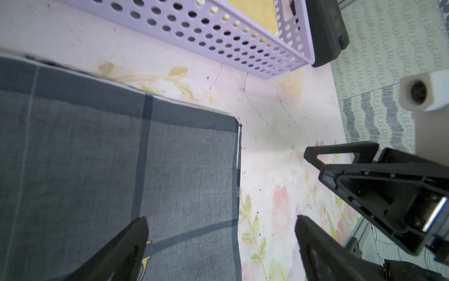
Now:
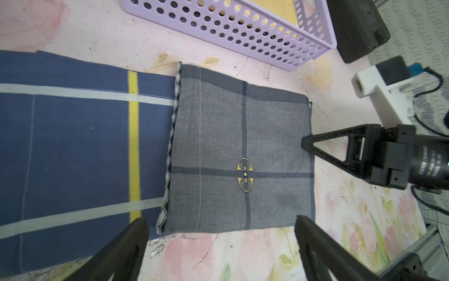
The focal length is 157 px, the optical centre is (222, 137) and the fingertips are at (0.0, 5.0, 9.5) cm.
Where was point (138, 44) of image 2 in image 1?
[61, 48]
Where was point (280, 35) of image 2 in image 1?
[261, 46]
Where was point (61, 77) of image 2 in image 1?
out of view
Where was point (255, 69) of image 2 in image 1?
[230, 79]
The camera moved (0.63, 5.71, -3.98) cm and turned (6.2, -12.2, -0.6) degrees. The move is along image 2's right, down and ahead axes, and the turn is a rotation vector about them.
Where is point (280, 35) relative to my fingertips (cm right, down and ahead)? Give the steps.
Match in image 1: (261, 46)
Lens distortion: small, but non-square pixels can throw off triangulation
Depth by eye ≈ 23.7 cm
Right of the camera ≈ 8.8 cm
Down from the camera ≈ -14.3 cm
From the fingertips = (right, down, depth) − fingertips = (8.8, -14.3, 23.7) − (0.0, 5.0, 9.5) = (8.8, -19.3, 14.2) cm
Would the fingertips close on that exact spot? no
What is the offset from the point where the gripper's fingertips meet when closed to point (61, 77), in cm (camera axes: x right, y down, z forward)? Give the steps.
Match in image 1: out of view, so can't triangulate
Depth by eye ≈ 15.3 cm
Right of the camera ≈ -15.7 cm
Down from the camera ≈ -5.4 cm
From the fingertips = (right, down, depth) − fingertips = (-15.7, -5.4, 15.3) − (0.0, 5.0, 9.5) = (-15.7, -10.4, 5.8) cm
Would the fingertips close on that exact spot? no
